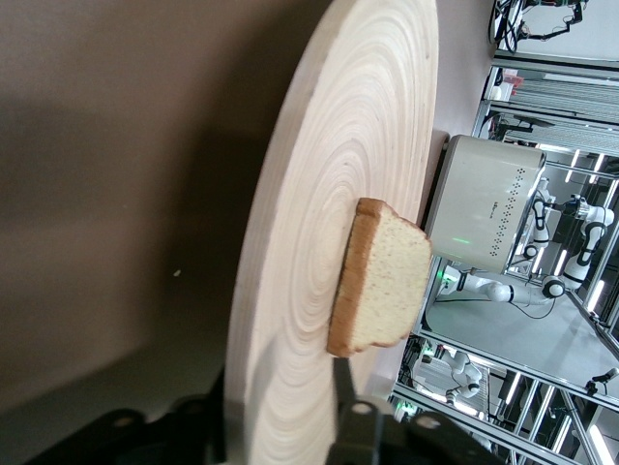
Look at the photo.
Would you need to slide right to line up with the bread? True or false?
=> True.
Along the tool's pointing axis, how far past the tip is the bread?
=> 0.095m.
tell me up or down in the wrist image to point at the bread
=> Up.
